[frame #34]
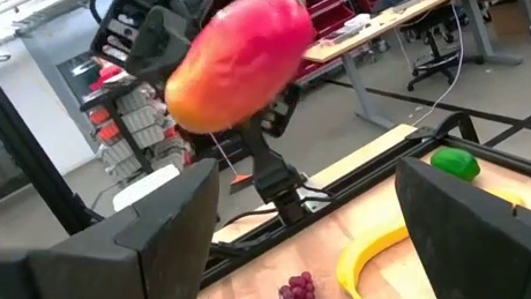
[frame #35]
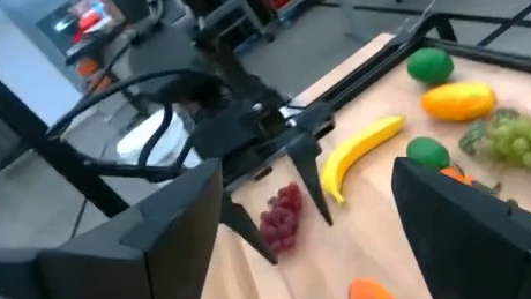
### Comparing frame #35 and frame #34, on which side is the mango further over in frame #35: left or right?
right

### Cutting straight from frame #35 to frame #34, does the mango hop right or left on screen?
left

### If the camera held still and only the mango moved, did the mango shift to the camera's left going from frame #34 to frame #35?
no

